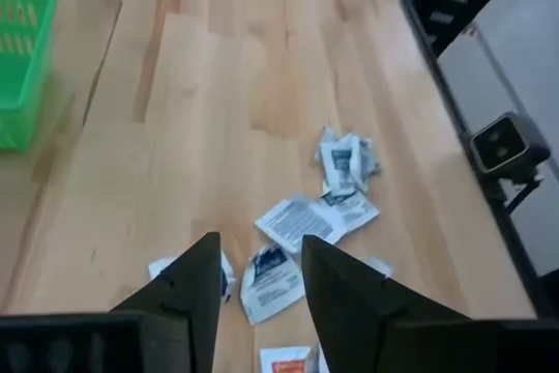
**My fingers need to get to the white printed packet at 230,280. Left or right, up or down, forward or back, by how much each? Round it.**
1 cm to the left, 7 cm down and 9 cm forward.

